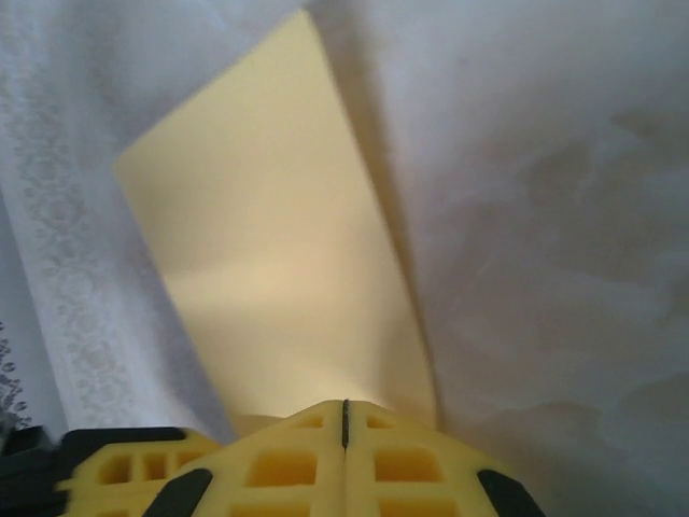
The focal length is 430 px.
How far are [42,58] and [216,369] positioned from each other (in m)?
0.23

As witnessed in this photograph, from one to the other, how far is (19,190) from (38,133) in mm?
164

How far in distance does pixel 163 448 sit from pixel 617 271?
14.9cm

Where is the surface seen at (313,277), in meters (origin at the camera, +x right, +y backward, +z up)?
(-0.008, -0.108, -0.004)

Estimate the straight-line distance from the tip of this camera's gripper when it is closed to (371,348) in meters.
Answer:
0.02

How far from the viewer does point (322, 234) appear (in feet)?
0.34

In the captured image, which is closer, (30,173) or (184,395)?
(184,395)

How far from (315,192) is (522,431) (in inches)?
2.60

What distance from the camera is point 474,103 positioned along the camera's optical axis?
6.9 cm

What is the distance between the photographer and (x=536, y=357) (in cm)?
7.1

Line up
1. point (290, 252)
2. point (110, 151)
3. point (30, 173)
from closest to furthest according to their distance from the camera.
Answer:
point (290, 252)
point (110, 151)
point (30, 173)

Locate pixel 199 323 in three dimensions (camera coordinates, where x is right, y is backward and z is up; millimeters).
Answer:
(-53, -155, -22)

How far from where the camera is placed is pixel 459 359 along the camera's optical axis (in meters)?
0.08

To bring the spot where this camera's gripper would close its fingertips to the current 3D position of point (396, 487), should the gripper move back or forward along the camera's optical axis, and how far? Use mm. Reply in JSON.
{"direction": "back", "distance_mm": 35}

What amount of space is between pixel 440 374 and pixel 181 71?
12.2 centimetres

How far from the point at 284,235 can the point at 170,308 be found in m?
0.11

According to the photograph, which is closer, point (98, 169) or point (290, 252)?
point (290, 252)

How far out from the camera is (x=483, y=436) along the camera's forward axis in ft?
0.27

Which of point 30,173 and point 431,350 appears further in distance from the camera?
point 30,173

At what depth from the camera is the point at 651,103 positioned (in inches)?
2.08

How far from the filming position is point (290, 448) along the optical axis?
0.228ft

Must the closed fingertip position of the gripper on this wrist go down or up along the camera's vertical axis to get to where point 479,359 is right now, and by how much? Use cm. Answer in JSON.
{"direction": "up", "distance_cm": 1.7}

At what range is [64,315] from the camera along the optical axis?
40.7cm

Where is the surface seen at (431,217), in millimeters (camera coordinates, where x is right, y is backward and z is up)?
(16, -80, 9)

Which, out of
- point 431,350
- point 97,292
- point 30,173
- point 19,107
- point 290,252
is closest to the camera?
point 431,350

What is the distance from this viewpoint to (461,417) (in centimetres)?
8.6

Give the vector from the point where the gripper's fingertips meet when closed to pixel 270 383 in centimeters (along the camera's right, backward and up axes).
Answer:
(-2.5, -4.4, -0.4)
